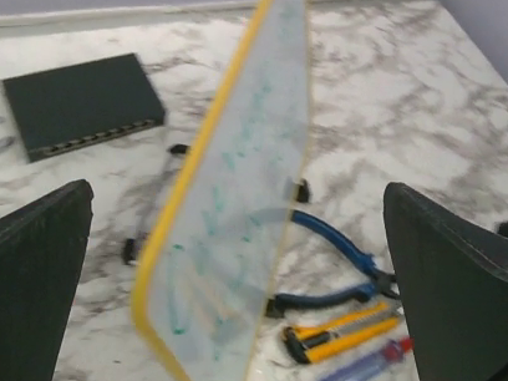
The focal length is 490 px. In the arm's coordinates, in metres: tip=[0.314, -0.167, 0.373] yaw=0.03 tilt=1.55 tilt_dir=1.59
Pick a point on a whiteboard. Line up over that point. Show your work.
Whiteboard: at (212, 250)
Spot straight below the gripper: (174, 325)
Gap right in the picture ≈ 0.021 m
Gap up in the picture ≈ 0.051 m
Picture right, in the arm's axes = (cos(yaw), sin(yaw)) = (cos(0.03), sin(0.03)) = (1.000, 0.030)
Picture up, in the arm's axes = (-sin(yaw), cos(yaw)) = (-0.030, 1.000)
Move = gap right × picture right + gap up × picture up = 0.021 × (1.000, 0.030) + 0.051 × (-0.030, 1.000) = (0.019, 0.052) m
Target = tip + move = (0.314, -0.167) + (0.019, 0.052) = (0.333, -0.115) m
Length of the move = √(0.019² + 0.052²) = 0.055 m
Lined up before moving (within 0.02 m)? 0.055 ≥ 0.02, so no
